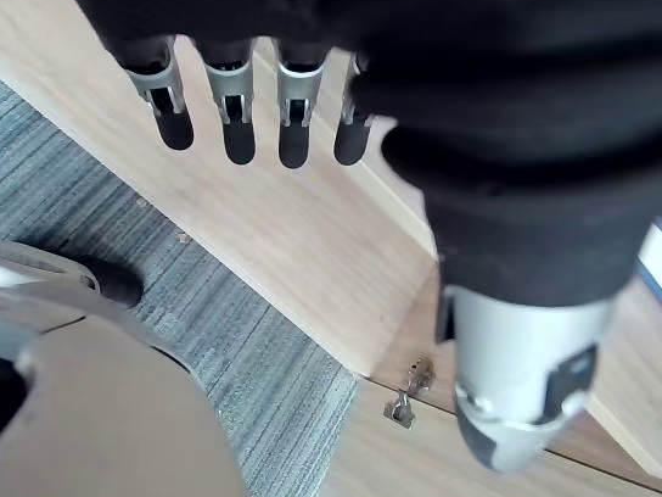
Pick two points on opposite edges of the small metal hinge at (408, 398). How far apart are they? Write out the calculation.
Real span ≈ 10.5 cm
Opposite edges: (396, 422), (428, 359)
Apparent span = √((428 − 396)² + (422 − 359)²) = 71 px
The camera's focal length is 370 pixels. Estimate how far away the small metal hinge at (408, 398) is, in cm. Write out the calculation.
Depth = focal length × real span ÷ apparent span = 370 × 10.5 ÷ 71 = 54.7 cm
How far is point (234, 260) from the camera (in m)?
0.603
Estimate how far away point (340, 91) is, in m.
0.197
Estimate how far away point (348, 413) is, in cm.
63.9
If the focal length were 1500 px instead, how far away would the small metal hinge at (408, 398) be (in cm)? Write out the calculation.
Depth = focal length × real span ÷ apparent span = 1500 × 10.5 ÷ 71 = 221.8 cm
